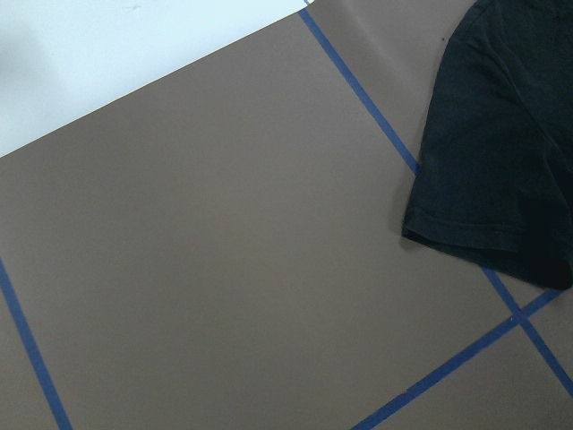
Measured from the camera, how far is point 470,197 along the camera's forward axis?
42.3 centimetres

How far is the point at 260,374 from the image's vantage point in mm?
378

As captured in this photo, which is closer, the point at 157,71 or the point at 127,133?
the point at 127,133

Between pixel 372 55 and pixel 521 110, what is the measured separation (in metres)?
0.172

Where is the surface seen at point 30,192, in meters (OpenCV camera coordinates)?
(-0.256, -0.025, 0.415)

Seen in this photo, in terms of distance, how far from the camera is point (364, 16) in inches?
18.83

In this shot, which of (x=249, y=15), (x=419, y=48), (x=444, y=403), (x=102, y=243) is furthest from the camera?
(x=249, y=15)

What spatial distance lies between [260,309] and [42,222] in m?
0.231

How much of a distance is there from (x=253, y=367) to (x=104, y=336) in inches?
5.53

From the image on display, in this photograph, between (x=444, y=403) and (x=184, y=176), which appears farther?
(x=184, y=176)

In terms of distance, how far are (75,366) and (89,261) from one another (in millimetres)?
96

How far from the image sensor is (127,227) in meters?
0.409

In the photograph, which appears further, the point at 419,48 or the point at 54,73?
the point at 54,73

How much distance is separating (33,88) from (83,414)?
417 millimetres

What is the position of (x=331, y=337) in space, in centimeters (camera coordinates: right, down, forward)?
(4.2, 11.1, 38.8)

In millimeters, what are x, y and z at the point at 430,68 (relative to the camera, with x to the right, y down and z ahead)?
(160, -166, 464)

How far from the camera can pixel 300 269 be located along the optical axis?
1.323 feet

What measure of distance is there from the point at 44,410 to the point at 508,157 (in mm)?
507

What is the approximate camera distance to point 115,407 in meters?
0.367

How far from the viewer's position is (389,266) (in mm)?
406

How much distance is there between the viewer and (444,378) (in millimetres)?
381

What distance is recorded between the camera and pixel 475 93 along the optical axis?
45.2 cm

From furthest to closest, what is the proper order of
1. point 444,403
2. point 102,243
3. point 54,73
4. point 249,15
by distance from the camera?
point 249,15 > point 54,73 > point 102,243 > point 444,403
